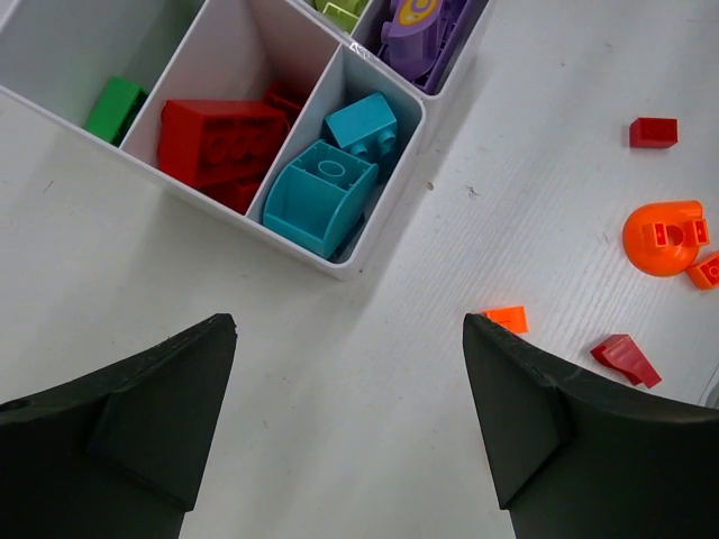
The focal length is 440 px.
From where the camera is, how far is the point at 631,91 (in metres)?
0.29

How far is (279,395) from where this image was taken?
26.7 cm

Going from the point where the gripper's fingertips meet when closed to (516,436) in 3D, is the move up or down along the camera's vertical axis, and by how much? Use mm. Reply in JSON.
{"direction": "down", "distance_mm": 20}

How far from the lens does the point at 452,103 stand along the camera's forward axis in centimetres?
28.9

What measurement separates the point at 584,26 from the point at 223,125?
0.26 m

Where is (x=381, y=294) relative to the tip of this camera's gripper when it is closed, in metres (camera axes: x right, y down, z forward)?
(0.017, -0.005, 0.124)

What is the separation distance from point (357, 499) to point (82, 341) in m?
0.20

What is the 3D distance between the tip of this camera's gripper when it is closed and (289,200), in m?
0.07

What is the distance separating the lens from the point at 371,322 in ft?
0.89

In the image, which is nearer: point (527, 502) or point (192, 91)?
point (527, 502)

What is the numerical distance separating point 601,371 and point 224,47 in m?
0.27

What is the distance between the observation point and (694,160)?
0.28 m

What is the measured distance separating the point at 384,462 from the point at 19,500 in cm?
22.4

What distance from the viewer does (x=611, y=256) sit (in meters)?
0.27

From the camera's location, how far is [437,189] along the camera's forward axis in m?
0.28

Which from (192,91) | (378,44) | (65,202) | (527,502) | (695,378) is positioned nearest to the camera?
(527,502)

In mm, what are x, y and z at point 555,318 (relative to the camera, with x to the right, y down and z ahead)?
(118, 26, 269)

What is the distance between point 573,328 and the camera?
0.879 feet

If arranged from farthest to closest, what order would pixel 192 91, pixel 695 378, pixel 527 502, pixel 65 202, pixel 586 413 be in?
1. pixel 65 202
2. pixel 695 378
3. pixel 192 91
4. pixel 527 502
5. pixel 586 413

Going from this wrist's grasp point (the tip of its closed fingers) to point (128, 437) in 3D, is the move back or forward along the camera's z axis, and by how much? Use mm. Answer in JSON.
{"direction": "back", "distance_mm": 66}

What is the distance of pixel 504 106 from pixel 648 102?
0.309ft

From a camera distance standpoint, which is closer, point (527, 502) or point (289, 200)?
point (527, 502)

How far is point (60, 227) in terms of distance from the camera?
0.28 m

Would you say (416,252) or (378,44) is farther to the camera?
(416,252)

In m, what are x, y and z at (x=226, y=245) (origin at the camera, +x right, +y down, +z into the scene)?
(-0.087, -0.019, 0.280)

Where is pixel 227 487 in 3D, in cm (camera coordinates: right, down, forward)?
(-8.1, 12.7, 26.0)
